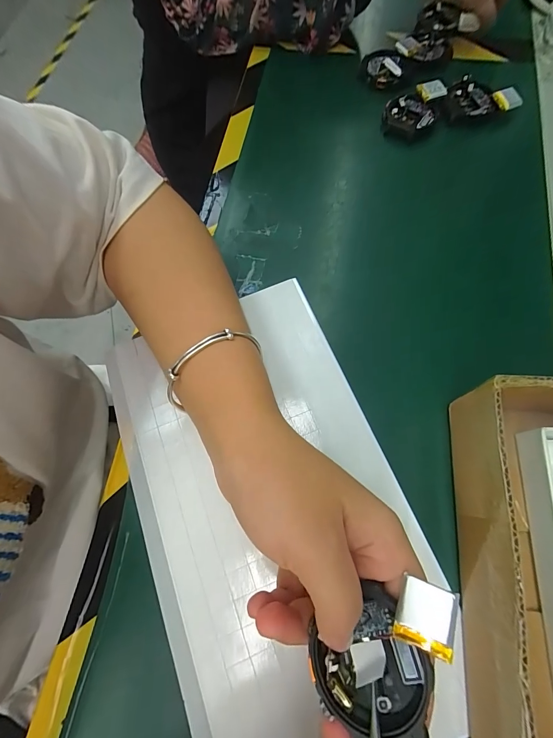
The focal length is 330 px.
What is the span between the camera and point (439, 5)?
1.179 feet

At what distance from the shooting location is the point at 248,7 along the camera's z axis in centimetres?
33.6

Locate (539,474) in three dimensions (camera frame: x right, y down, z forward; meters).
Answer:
(0.162, 0.065, 0.204)

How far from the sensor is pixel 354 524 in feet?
0.467

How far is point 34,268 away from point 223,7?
34.5cm

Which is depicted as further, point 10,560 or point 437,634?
point 10,560

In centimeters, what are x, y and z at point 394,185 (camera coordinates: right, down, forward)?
(15.0, -23.1, 41.7)

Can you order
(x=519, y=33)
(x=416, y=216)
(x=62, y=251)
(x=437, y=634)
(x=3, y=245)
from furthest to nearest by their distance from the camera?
(x=416, y=216) → (x=519, y=33) → (x=62, y=251) → (x=3, y=245) → (x=437, y=634)

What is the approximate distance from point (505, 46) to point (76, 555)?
66.1 centimetres

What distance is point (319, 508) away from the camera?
0.444ft

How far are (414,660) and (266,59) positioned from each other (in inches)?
20.31

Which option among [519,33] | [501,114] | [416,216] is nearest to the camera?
[501,114]

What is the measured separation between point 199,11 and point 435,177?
319 mm

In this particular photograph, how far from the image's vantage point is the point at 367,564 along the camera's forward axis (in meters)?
0.148

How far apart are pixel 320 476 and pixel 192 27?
47.8 cm

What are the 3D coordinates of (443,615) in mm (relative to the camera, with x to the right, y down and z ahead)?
(66, 97, 130)

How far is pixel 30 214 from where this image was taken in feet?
0.560

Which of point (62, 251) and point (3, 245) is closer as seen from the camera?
point (3, 245)

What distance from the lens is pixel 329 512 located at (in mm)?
135

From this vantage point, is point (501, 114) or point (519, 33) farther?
point (519, 33)

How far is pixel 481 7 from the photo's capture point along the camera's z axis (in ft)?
1.013

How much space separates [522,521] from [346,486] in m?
0.139

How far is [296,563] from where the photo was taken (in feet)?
0.412
